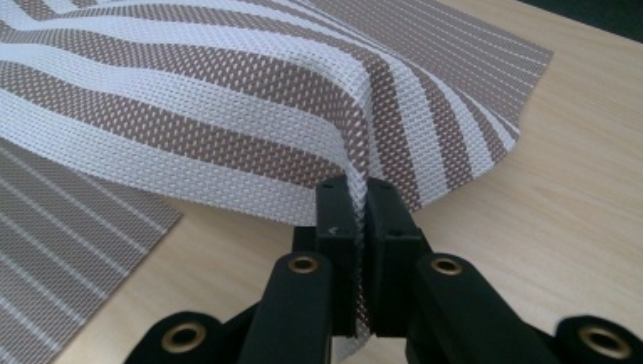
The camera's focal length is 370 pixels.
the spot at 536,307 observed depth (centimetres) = 17.4
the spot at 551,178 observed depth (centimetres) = 21.3
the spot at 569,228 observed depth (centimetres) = 19.7
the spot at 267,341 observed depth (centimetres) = 5.1
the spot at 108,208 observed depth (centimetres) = 19.0
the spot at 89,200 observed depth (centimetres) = 19.3
